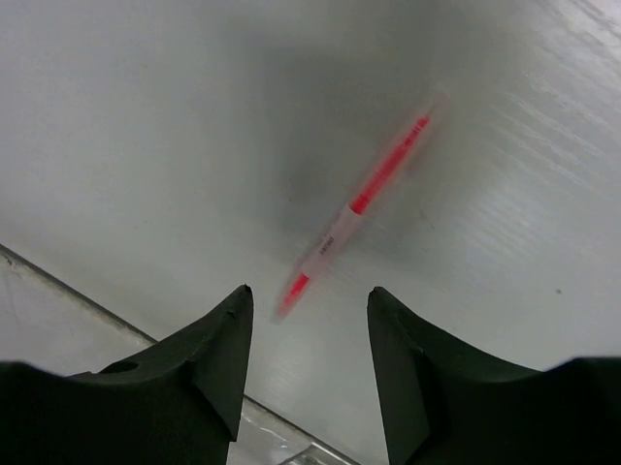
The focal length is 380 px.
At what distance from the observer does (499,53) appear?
4.42 inches

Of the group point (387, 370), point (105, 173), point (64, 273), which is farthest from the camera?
point (64, 273)

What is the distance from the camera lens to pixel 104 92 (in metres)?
0.170

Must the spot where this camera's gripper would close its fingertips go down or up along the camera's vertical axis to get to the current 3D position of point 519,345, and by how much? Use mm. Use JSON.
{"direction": "down", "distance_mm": 30}

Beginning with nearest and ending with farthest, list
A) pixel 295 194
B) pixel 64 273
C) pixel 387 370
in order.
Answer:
pixel 387 370 → pixel 295 194 → pixel 64 273

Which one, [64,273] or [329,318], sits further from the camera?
[64,273]

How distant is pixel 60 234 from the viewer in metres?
0.254

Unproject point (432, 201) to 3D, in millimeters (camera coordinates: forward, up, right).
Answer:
(149, 14, 45)

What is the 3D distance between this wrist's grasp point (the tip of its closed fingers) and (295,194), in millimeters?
46

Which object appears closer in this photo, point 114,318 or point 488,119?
point 488,119

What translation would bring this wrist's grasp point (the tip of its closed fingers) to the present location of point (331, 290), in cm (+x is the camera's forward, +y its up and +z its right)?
(4.9, -0.6, 1.0)

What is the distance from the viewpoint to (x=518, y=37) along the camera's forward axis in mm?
109

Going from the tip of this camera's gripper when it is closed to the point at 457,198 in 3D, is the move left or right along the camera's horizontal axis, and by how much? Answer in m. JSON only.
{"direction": "right", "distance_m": 0.056}

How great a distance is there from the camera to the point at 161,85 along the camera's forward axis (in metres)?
0.158

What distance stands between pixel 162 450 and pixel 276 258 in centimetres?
13.8

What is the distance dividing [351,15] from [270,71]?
0.035 m

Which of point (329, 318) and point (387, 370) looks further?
point (329, 318)

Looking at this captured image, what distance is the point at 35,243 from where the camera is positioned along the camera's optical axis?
0.273 meters

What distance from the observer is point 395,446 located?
10.0 centimetres

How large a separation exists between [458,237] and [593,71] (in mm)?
70

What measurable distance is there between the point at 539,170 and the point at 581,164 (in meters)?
0.012

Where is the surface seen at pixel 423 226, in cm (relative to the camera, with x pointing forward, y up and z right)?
(15.7, 0.5, 4.4)

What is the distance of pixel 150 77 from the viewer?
0.514 feet

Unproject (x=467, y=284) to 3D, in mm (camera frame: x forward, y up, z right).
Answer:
(168, -21, 66)

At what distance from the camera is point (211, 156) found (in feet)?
0.563

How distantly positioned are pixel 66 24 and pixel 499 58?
0.166m

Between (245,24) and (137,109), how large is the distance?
6.9 centimetres
